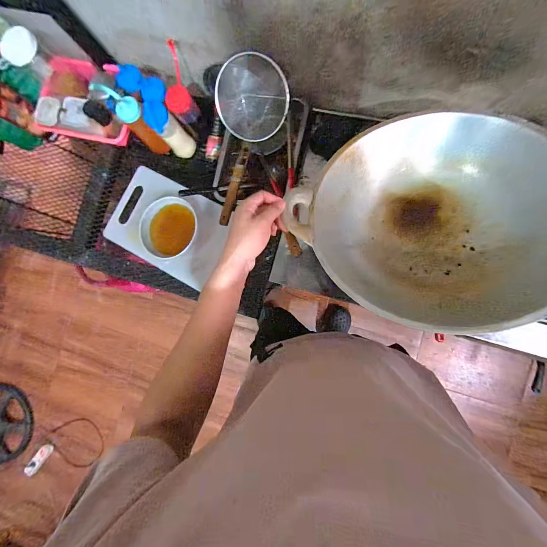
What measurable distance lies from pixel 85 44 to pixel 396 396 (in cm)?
114.9

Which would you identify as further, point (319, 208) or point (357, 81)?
point (357, 81)

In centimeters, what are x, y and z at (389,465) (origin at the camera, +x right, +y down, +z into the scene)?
(11.7, 19.4, 27.8)

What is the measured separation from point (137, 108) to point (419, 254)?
2.403 ft

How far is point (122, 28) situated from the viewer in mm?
710

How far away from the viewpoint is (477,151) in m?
0.45

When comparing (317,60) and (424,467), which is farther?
(317,60)

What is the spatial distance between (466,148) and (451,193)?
0.243 feet

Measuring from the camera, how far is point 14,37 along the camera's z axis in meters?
0.68

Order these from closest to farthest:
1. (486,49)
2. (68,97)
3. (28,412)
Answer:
(486,49) → (68,97) → (28,412)

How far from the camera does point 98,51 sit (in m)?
0.81

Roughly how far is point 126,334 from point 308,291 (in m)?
1.06

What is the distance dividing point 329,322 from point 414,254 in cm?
95.4

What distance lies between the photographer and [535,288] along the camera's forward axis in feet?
1.21

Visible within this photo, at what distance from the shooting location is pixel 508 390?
1.25m

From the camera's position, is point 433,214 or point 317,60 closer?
point 433,214

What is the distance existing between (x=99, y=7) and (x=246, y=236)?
0.77 m

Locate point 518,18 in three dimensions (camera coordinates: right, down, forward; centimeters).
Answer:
(39.6, -41.2, 44.3)

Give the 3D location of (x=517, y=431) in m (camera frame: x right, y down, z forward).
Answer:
(1.070, 0.692, 1.205)

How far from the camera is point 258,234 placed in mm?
398

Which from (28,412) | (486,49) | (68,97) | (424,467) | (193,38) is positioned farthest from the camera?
(28,412)

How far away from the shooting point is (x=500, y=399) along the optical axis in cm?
125.7

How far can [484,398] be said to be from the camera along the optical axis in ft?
4.17
